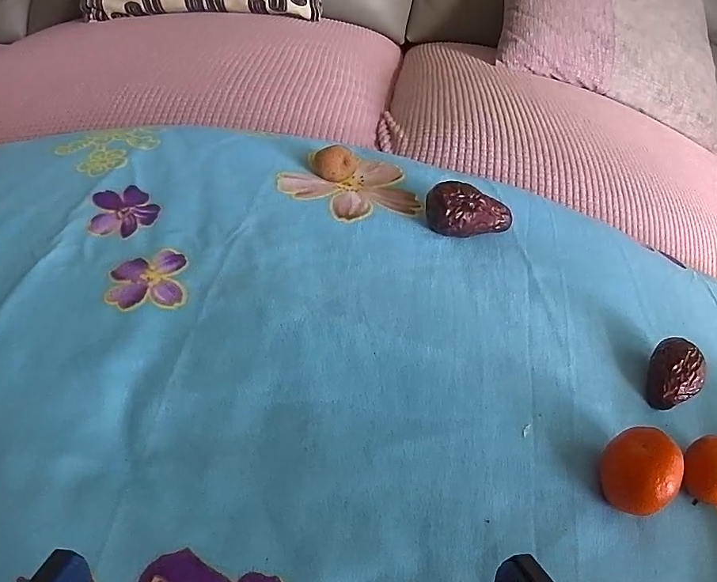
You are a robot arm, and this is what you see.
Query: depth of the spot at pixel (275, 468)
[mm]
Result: 161 mm
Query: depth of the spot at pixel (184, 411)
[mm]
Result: 171 mm
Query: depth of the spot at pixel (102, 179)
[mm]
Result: 271 mm
